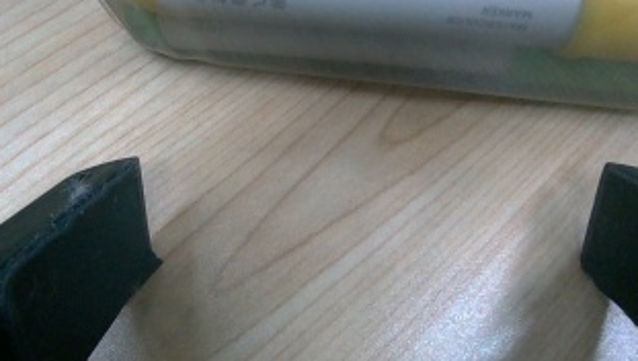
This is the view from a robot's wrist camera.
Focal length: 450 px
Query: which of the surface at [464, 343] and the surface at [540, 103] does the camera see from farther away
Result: the surface at [540, 103]
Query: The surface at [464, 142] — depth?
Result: 109 mm
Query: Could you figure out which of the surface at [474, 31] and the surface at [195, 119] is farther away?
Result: the surface at [195, 119]
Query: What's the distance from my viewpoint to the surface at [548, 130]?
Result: 111 mm
